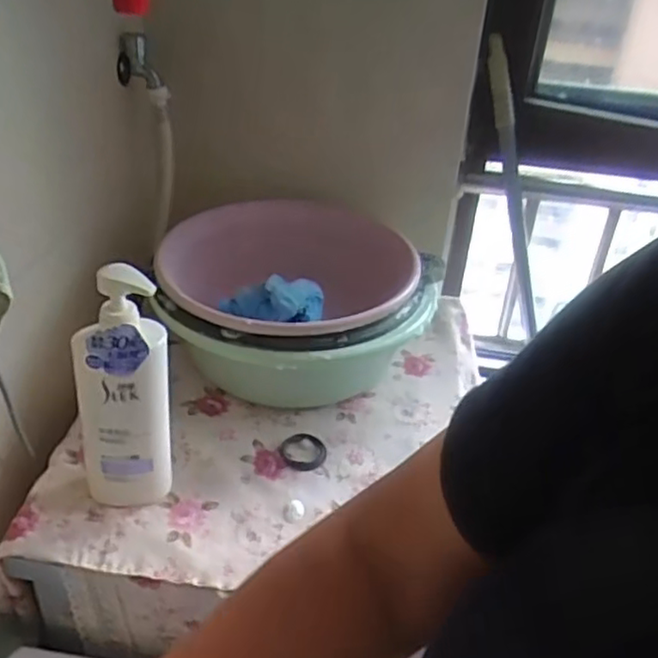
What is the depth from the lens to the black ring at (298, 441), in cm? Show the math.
Edge pixels: (278, 452), (326, 452)
Physical size across the line of sight ~ 5.9 cm
Size in the image = 326 - 278 = 48 px
Focal length ~ 680 px
Depth = focal length * physical size / size in the image = 680 * 5.9 / 48 = 83.6 cm
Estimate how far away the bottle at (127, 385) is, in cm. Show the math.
Edge pixels: (117, 263), (124, 507)
Physical size across the line of sight ~ 24.2 cm
Size in the image = sqrt((124 - 117)**2 + (507 - 263)**2) = 244 px
Depth = focal length * physical size / size in the image = 680 * 24.2 / 244 = 67.4 cm
